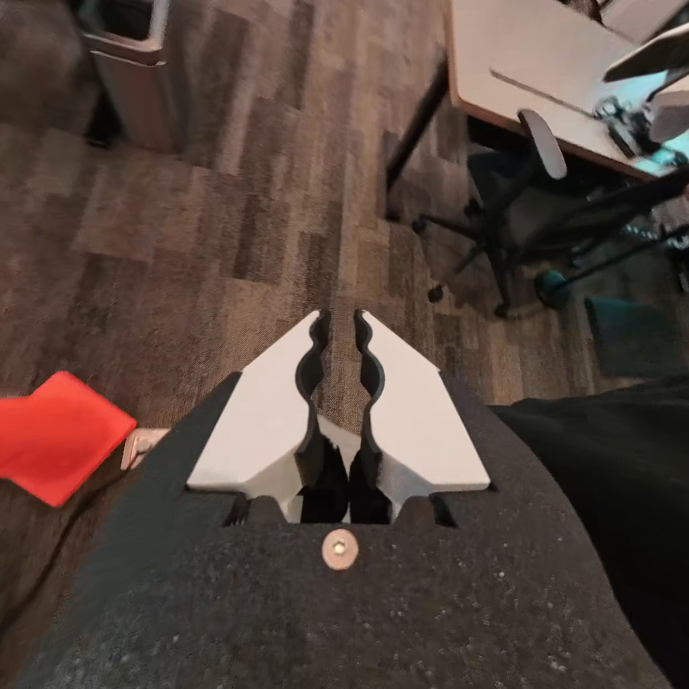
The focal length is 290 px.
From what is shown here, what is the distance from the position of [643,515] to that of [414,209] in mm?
1657

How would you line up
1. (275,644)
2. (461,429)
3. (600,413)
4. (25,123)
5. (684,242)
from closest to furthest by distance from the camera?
(275,644), (461,429), (600,413), (25,123), (684,242)

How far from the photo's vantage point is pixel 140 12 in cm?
96.8

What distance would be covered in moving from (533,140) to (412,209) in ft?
2.540

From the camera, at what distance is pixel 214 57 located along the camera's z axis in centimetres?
146.0

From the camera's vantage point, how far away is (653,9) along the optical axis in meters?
2.639

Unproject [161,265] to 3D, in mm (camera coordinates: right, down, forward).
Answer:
(-718, -308, 1147)

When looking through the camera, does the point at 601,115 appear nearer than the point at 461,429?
No

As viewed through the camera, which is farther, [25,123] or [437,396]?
[25,123]

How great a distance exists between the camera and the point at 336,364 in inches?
49.30

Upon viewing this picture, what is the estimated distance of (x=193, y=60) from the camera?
1.419 m

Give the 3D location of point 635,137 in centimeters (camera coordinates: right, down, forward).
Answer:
(107.9, -76.8, 109.1)

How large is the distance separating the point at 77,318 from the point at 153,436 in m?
0.493

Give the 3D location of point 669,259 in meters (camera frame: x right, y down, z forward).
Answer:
(2.416, -0.634, 2.181)

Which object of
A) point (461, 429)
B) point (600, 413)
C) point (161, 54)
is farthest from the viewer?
point (161, 54)

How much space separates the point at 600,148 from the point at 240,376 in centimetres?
146.8

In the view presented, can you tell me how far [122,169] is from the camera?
3.919 feet

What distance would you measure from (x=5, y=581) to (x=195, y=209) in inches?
52.83

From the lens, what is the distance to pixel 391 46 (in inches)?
73.65

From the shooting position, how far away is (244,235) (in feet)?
4.189

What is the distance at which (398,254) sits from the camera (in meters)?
1.488

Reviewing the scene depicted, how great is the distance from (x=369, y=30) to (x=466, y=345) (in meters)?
2.056
